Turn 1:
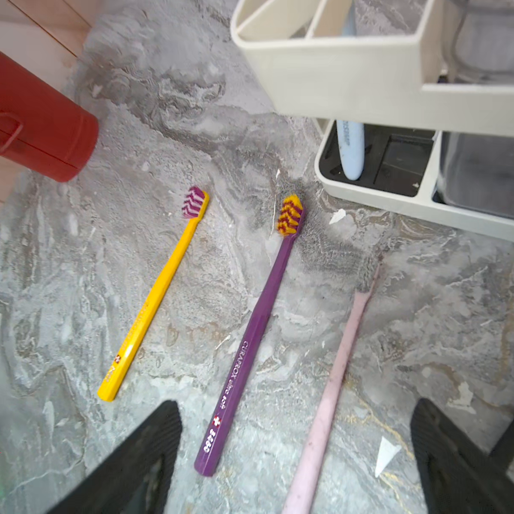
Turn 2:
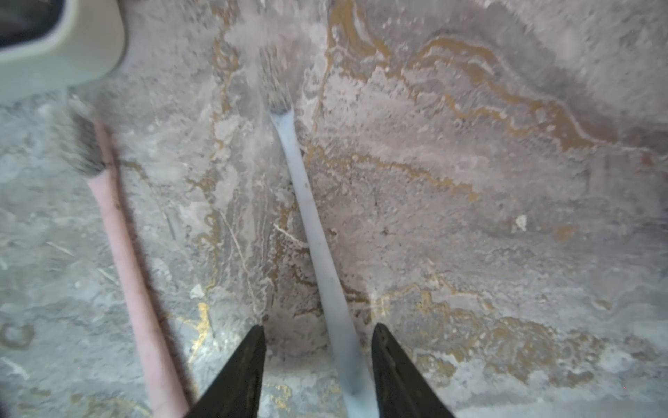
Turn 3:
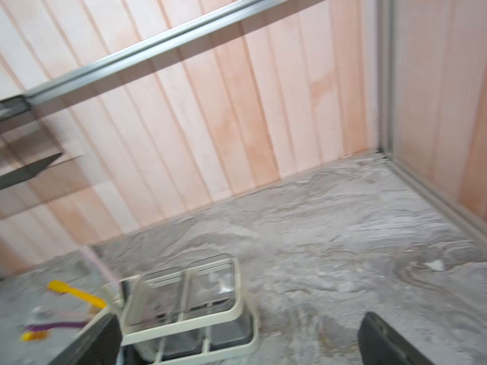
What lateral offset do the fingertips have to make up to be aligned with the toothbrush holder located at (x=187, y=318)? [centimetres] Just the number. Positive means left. 7.4
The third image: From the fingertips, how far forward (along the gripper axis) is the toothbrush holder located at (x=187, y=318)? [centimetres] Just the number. 16.0
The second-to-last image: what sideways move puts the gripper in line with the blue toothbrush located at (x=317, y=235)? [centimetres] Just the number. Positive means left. 0.2
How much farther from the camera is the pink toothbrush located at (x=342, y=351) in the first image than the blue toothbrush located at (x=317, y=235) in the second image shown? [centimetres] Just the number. 7.0
